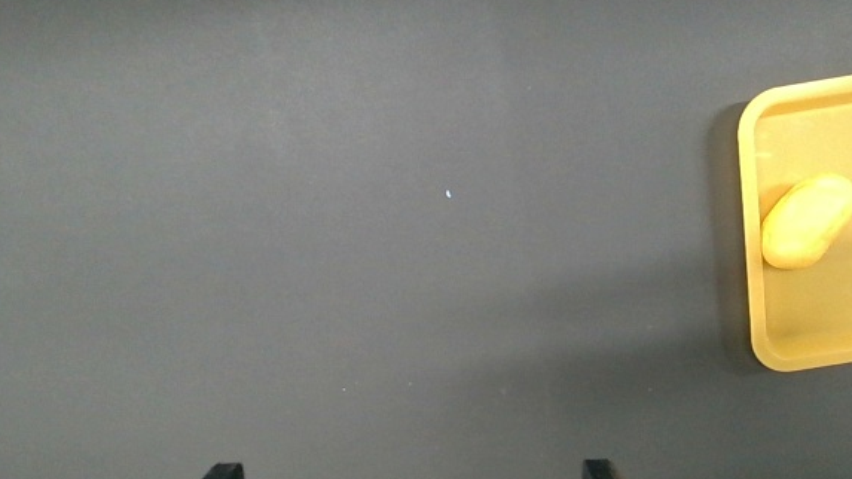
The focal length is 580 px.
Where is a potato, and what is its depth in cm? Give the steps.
Position in the image: (808, 219)
Edges: (779, 200), (833, 240)
Size in the image = sqrt((833 - 779)^2 + (240 - 200)^2) = 67 px
Real size: about 5.5 cm
Depth = focal length * real size / size in the image = 580 * 5.5 / 67 = 47.6 cm
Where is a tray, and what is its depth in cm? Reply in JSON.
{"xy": [834, 341], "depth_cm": 55.3}
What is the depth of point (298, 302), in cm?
56.1
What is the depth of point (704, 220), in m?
0.547
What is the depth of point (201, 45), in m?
0.518
